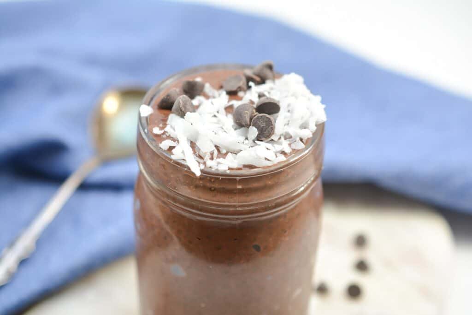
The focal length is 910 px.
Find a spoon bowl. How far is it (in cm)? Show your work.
Position in the image: (116, 122)
Endpoints: (106, 159), (125, 88)
Size in pixels = √((125 − 106)² + (159 − 88)²) = 73 px
Physical size ≈ 3.9 cm
Depth = focal length × physical size ÷ size in pixels = 910 × 3.9 ÷ 73 = 48.6 cm
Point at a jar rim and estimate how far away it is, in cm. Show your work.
Position in the image: (210, 171)
Endpoints: (143, 98), (299, 159)
Size in pixels = √((299 − 143)² + (159 − 98)²) = 168 px
Physical size ≈ 5.9 cm
Depth = focal length × physical size ÷ size in pixels = 910 × 5.9 ÷ 168 = 32.0 cm
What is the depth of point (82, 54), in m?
0.523
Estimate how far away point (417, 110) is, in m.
0.488
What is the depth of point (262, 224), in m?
0.320
